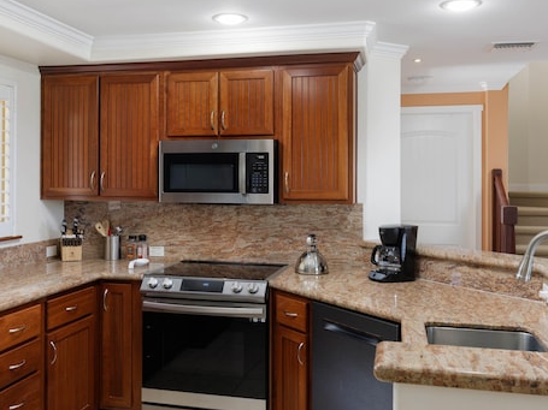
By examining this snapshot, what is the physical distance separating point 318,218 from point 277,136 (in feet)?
2.13

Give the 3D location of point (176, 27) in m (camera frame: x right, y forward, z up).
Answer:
(-0.55, 3.27, 1.01)

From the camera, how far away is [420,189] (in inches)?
209

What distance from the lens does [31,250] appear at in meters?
3.66

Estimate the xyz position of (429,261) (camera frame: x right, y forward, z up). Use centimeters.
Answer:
(87, 324, -32)

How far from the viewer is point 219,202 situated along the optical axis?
3.49 m

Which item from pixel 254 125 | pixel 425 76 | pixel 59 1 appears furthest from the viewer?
pixel 425 76

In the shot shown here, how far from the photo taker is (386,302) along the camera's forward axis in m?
2.57

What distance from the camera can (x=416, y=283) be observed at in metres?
3.15

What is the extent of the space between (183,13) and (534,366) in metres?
2.54

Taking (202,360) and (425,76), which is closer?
(202,360)

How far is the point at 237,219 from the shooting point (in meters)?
3.87

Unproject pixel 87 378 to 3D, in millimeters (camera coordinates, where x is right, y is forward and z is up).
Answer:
(-1058, 3191, -984)

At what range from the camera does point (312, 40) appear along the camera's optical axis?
3.28m

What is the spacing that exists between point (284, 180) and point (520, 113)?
4.87 meters

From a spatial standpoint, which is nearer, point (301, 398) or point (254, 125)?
point (301, 398)

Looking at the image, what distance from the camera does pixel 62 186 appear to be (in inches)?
146

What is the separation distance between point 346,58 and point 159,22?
1070 millimetres

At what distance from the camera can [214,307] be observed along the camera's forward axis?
308cm

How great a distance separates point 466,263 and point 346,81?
4.01 feet

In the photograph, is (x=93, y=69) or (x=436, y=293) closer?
(x=436, y=293)

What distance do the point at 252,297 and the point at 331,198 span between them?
78 cm

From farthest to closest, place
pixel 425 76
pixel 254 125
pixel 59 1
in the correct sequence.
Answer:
pixel 425 76 → pixel 254 125 → pixel 59 1
